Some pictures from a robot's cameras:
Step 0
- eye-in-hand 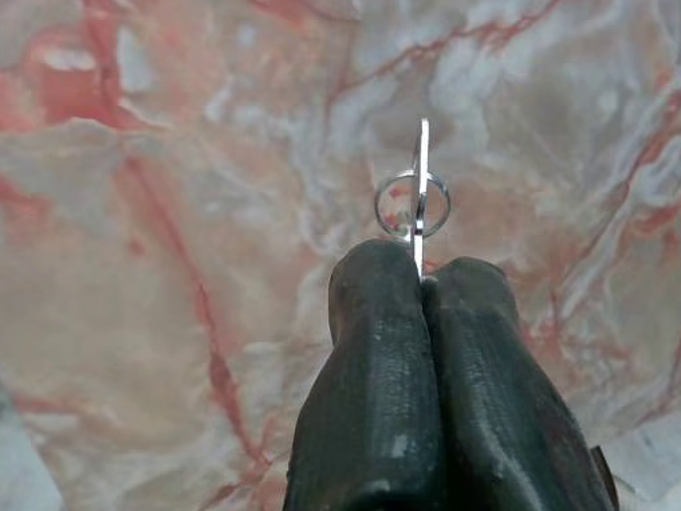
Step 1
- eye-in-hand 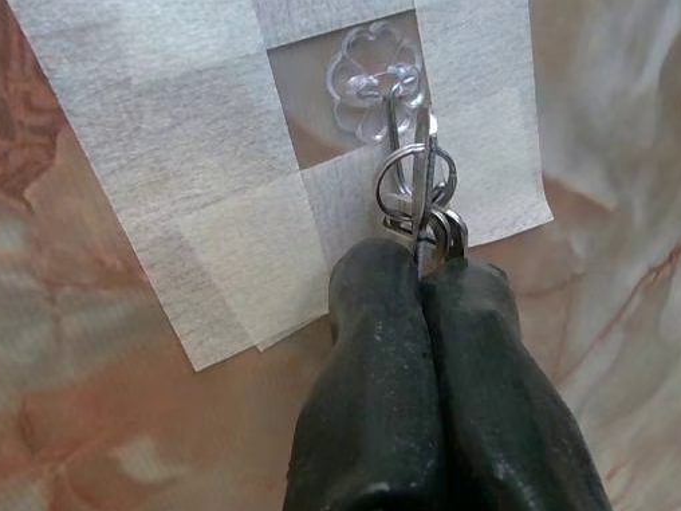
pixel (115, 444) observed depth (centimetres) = 11.2
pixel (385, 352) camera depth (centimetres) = 7.0
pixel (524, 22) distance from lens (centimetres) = 12.4
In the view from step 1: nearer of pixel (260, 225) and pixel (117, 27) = pixel (117, 27)
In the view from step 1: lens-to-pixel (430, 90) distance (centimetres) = 11.8
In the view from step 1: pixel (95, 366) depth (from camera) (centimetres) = 10.4
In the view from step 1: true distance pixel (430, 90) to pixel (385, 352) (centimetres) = 7.0
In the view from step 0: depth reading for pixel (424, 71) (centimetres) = 37.0
